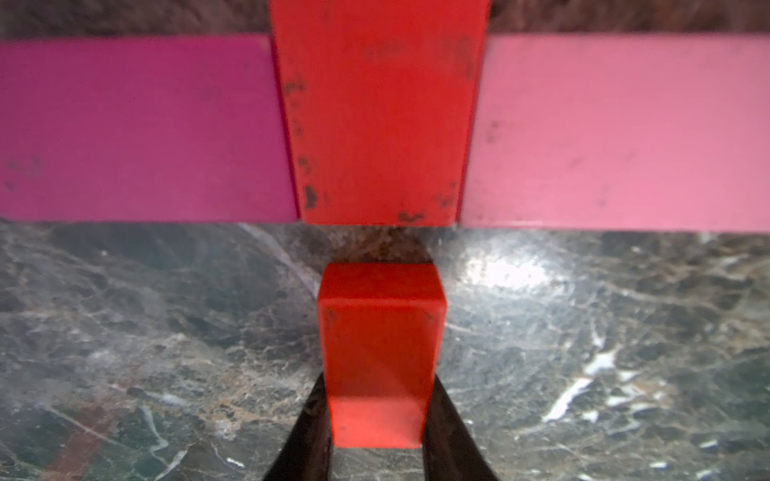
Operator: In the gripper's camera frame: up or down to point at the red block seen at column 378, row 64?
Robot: Up.
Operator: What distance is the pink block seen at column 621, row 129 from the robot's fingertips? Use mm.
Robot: Approx. 93 mm.
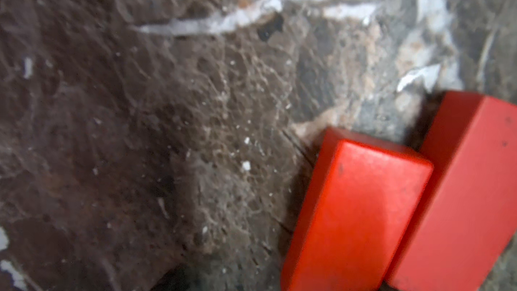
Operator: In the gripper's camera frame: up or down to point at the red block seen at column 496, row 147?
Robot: Up.
